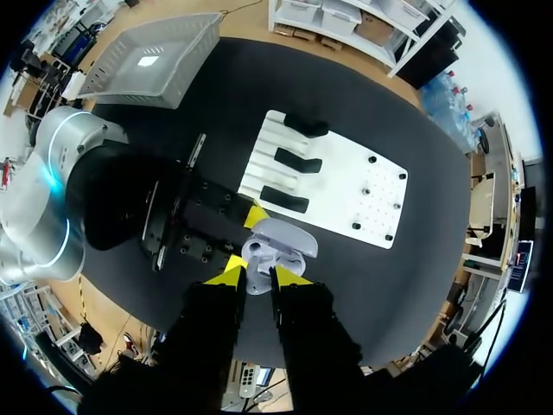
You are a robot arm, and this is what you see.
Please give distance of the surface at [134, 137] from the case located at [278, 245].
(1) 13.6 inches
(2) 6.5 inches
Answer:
1
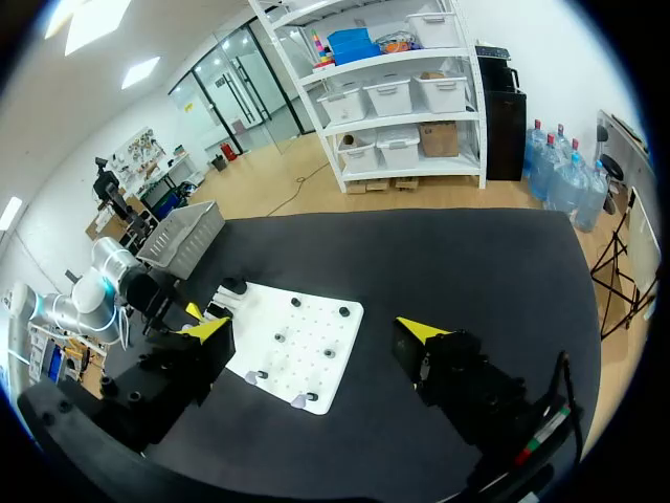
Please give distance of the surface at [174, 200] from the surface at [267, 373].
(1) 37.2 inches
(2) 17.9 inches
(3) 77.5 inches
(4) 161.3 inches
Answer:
4
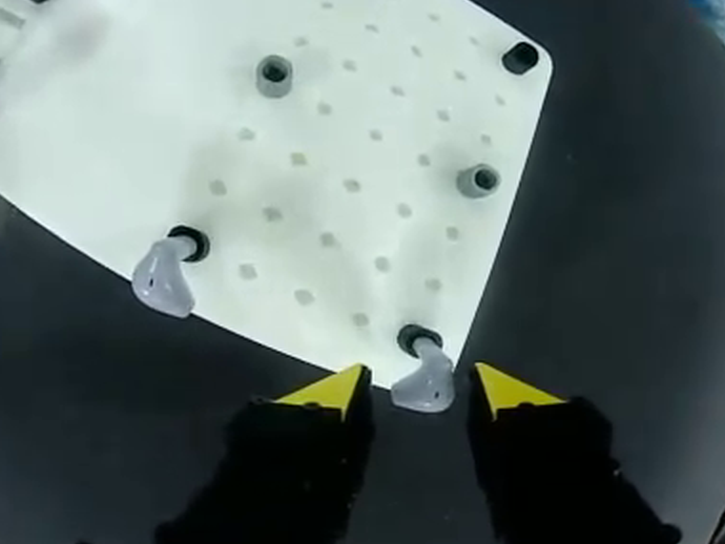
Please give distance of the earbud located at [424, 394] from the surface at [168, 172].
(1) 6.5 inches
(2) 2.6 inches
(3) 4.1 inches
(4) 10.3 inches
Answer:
3
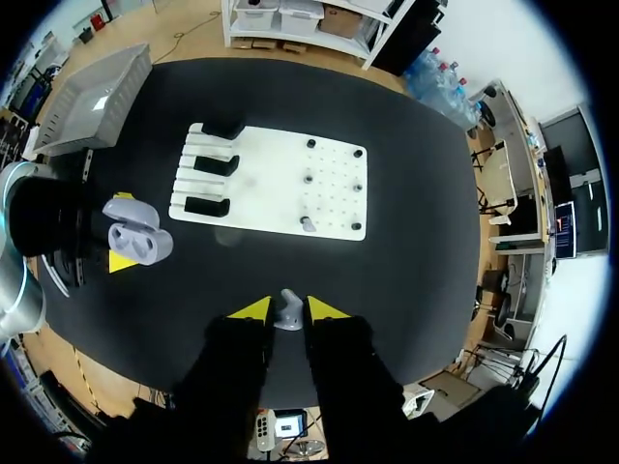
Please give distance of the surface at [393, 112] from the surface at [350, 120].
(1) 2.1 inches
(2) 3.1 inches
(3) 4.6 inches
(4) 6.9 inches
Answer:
3
